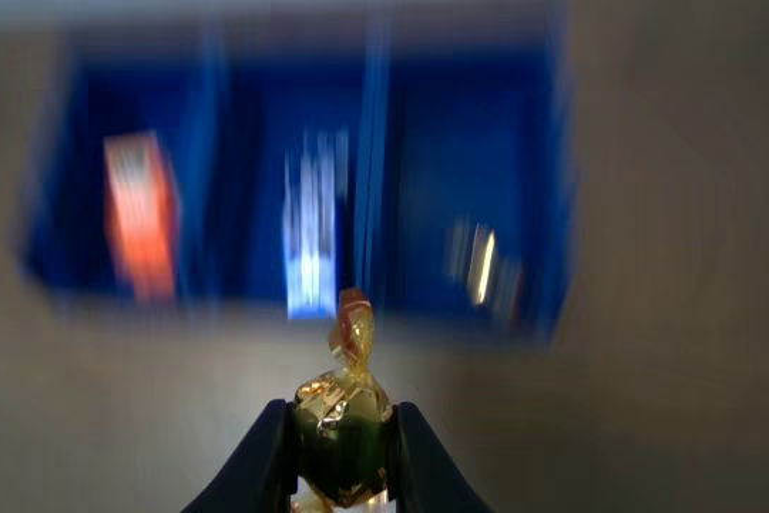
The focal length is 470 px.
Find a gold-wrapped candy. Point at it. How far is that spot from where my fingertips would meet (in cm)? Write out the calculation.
Where the fingertips would meet: at (360, 404), depth ≈ 9.9 cm
Gold-wrapped candy: at (343, 411), depth ≈ 8.4 cm
Ahead = object depth - fingertip depth = 8.4 - 9.9 = -1.5 cm
Right of the fingertips ≈ -0.3 cm
Down from the fingertips ≈ -0.3 cm
Straight-line distance = sqrt(ahead^2 + right^2 + down^2) = sqrt((-1.5)^2 + (-0.3)^2 + (-0.3)^2) = 1.6 cm
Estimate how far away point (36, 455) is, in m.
0.29
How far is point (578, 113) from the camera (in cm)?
31.2
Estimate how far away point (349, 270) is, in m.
0.26
